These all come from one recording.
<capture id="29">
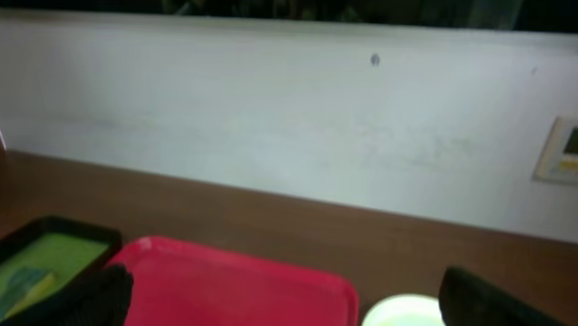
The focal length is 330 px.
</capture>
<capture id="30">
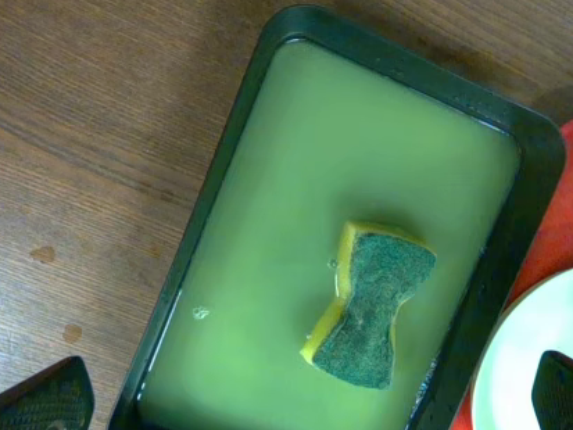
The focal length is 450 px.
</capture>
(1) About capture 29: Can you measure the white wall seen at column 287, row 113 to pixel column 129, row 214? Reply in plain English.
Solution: Estimated: 40.0 centimeters.
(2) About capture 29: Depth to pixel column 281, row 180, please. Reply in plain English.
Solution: 78.4 centimeters or so.
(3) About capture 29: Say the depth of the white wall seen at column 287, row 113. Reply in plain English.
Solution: I'd say 70.9 centimeters.
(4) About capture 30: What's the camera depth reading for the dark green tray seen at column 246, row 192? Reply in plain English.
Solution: 27.9 centimeters or so.
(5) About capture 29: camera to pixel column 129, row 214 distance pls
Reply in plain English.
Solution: 68.1 centimeters, roughly.
